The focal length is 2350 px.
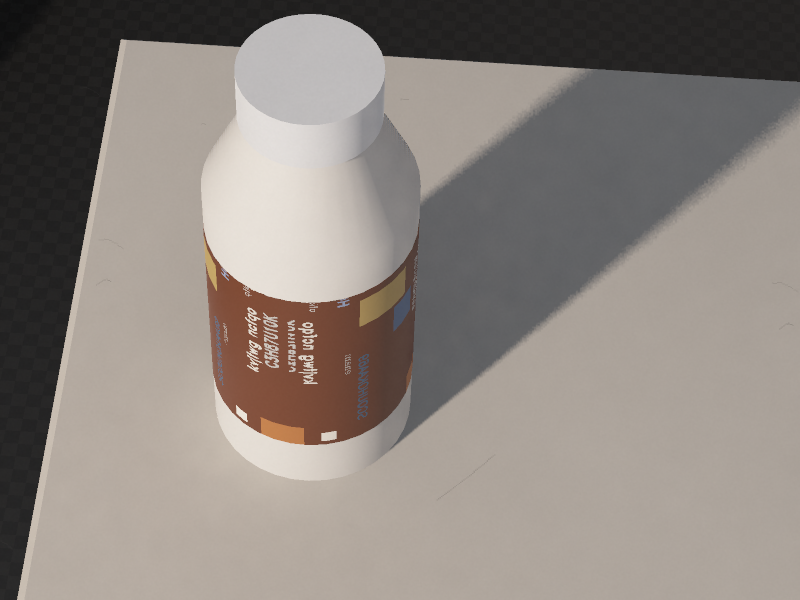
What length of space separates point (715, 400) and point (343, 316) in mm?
111

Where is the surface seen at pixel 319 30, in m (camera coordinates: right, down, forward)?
(-0.016, -0.054, 0.472)

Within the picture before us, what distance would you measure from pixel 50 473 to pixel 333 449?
2.62 inches

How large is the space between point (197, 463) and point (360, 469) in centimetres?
3.8

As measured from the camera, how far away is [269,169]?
471mm

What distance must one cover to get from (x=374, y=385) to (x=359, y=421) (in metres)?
0.012

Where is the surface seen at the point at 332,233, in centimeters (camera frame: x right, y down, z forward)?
(-1.4, -1.4, 47.7)

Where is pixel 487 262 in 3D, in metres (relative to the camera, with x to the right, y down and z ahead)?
(0.022, -0.009, 0.584)

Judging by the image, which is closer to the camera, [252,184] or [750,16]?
[252,184]

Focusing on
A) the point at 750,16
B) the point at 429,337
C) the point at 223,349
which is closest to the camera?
the point at 223,349

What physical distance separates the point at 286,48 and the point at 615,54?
1036 mm

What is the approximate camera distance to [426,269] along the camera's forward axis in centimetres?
58.2

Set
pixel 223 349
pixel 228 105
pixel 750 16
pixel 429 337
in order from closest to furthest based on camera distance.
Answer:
pixel 223 349 → pixel 429 337 → pixel 228 105 → pixel 750 16

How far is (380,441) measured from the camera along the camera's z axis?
54.2 centimetres

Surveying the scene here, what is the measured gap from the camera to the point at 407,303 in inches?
20.14

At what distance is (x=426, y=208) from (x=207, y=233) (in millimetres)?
110

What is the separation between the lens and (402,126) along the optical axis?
24.02 inches

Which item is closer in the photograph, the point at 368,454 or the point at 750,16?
the point at 368,454

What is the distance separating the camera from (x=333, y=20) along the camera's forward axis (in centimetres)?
47.4

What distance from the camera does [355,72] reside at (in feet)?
1.528

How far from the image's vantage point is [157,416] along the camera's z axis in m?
0.553

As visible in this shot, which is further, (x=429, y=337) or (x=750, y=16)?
(x=750, y=16)

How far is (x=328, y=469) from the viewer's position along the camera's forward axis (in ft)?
1.773
